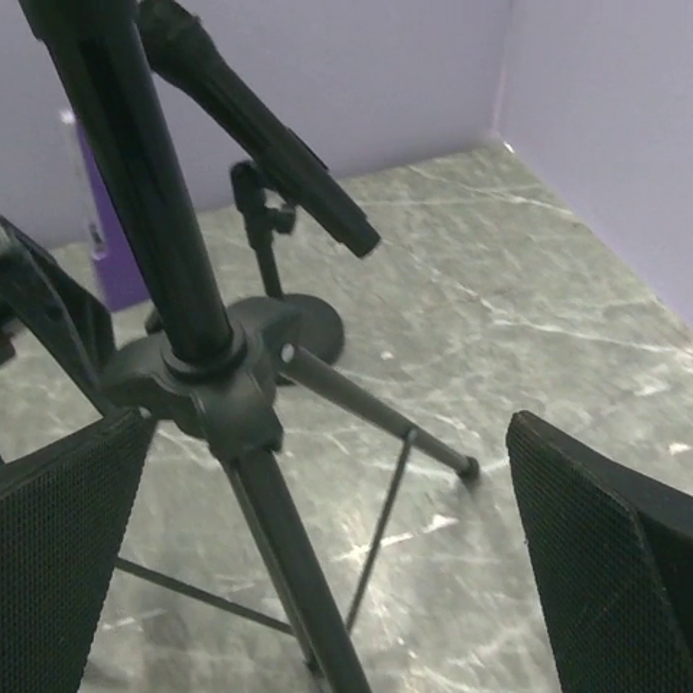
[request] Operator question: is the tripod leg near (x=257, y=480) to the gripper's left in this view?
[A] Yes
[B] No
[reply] A
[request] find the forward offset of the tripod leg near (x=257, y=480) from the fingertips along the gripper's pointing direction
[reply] 0.9 centimetres
